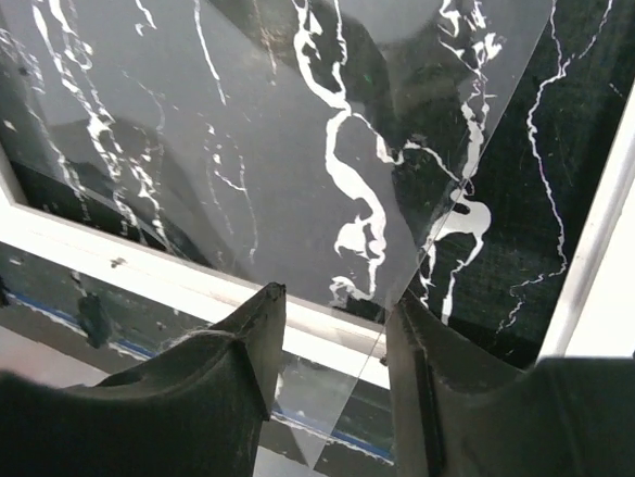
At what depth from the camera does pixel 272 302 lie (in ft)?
0.406

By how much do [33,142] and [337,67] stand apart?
0.201m

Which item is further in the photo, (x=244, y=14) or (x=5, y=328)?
(x=5, y=328)

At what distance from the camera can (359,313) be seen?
0.724 ft

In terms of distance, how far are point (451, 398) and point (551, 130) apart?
0.357 feet

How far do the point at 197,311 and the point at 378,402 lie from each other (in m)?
0.109

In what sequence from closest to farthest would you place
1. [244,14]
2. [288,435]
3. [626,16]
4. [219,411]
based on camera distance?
[219,411]
[626,16]
[244,14]
[288,435]

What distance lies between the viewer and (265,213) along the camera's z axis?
214mm

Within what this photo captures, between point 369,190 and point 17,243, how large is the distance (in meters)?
0.226

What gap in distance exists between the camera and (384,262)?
0.641 ft

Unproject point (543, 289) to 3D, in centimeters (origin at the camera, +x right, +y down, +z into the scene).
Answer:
(8.3, 1.9, 16.6)

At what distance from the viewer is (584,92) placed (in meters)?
0.125

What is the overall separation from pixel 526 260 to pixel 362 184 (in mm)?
67

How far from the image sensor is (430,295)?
193mm

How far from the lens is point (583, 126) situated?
130mm

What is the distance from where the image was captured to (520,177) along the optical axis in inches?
5.80

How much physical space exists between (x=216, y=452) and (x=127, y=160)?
0.197 metres

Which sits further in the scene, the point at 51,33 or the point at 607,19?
the point at 51,33

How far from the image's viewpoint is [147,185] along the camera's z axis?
9.64 inches

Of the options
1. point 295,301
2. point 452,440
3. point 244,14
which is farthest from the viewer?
point 295,301

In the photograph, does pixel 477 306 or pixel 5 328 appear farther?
pixel 5 328

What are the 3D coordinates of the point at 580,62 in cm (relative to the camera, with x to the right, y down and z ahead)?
(7.2, -4.8, 12.2)

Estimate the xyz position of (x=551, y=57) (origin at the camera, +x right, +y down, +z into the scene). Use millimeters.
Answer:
(65, -50, 124)
